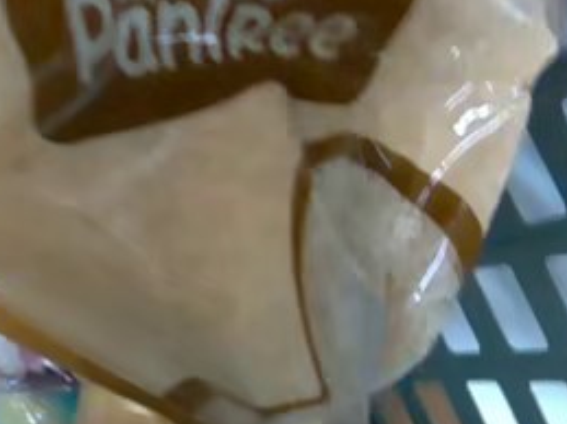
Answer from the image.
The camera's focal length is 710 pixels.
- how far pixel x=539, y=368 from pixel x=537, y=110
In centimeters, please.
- Approximately 8 cm.
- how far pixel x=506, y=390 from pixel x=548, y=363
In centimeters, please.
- Approximately 2 cm.
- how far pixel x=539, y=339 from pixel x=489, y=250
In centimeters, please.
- Approximately 3 cm.
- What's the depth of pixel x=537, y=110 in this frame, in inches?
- I'd say 7 in.
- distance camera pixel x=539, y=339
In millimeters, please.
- That's 212 mm.
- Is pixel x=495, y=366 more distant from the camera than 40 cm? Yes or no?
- no
